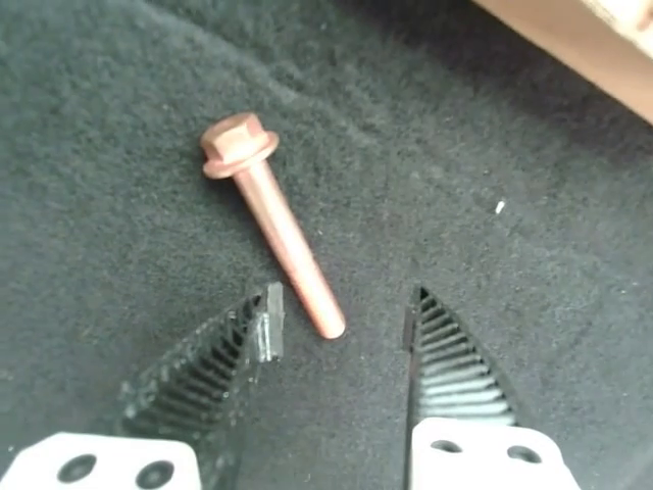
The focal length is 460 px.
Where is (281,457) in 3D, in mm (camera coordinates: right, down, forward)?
(-13, 76, 160)

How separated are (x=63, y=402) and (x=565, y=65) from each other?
0.17 m

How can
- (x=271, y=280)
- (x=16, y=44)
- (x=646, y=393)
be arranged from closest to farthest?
1. (x=16, y=44)
2. (x=271, y=280)
3. (x=646, y=393)

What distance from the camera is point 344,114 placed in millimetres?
121

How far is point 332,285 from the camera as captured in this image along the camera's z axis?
136 mm

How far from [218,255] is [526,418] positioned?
0.09 metres

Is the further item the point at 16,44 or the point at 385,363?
the point at 385,363

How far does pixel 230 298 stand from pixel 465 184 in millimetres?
75

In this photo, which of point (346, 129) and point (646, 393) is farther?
point (646, 393)

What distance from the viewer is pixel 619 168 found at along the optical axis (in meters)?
0.14

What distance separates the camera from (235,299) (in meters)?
0.14

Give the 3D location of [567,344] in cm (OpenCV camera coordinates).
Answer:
(8.7, 3.7, 16.2)

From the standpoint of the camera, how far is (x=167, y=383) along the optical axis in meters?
0.09

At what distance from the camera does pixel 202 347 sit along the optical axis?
0.328 feet

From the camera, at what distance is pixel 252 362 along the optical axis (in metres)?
0.10

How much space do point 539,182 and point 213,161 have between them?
3.63 inches

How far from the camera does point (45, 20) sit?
0.338ft
